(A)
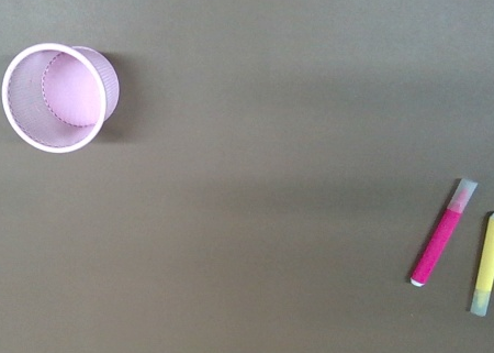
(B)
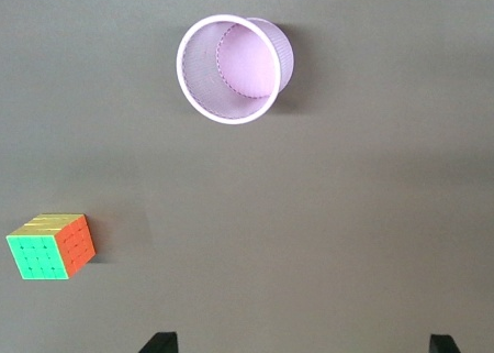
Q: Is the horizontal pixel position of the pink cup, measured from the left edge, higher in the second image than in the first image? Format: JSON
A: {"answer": "yes"}
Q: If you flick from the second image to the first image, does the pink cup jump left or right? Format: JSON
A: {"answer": "left"}
